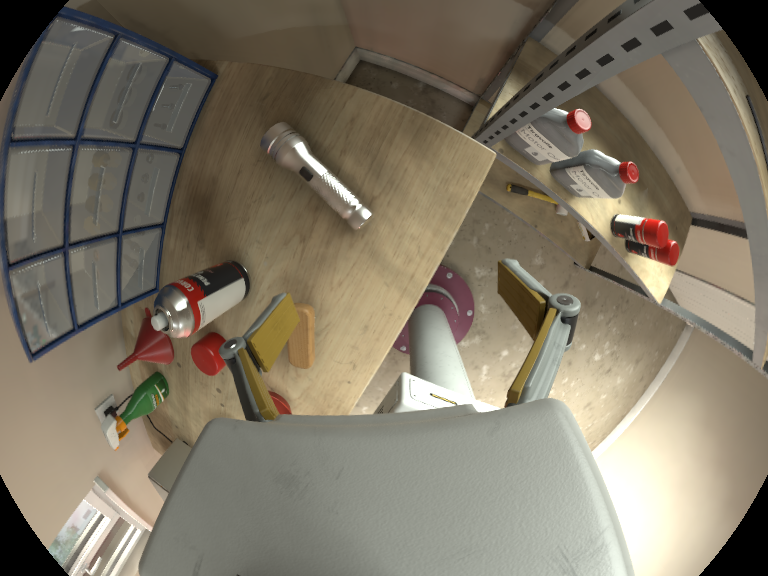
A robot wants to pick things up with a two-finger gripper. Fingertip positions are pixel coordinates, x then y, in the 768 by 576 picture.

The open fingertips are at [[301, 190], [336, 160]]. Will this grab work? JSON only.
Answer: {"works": true}

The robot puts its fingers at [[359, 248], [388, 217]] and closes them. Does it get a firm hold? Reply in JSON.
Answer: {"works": false, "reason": "slips"}

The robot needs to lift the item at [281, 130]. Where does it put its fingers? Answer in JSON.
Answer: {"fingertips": [[306, 193], [336, 162]]}

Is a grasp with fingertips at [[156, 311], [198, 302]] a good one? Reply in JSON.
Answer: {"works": true}

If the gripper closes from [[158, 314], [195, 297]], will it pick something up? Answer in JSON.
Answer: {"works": true}

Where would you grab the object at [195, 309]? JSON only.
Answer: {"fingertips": [[159, 283], [190, 341]]}

